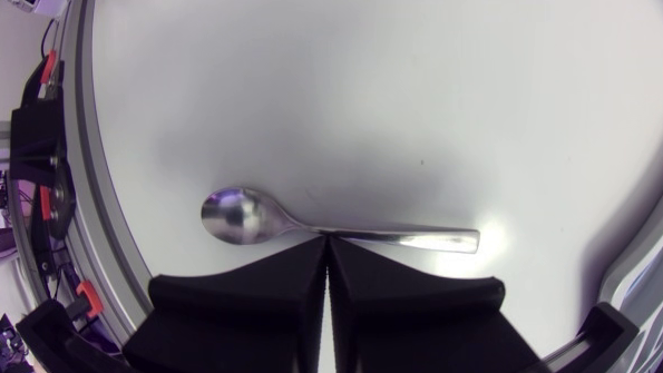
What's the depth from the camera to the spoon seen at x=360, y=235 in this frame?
11.2 cm
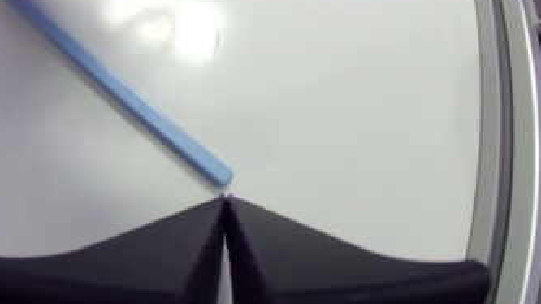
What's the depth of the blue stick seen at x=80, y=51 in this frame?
11.6 cm
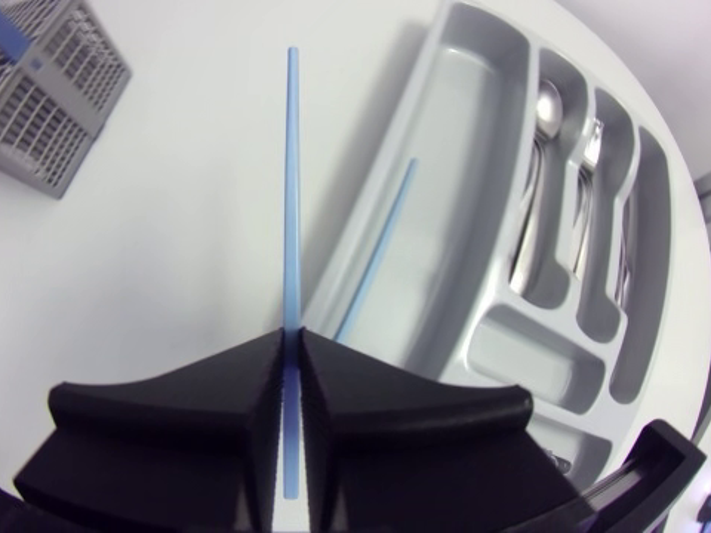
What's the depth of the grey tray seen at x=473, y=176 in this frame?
24.3 cm
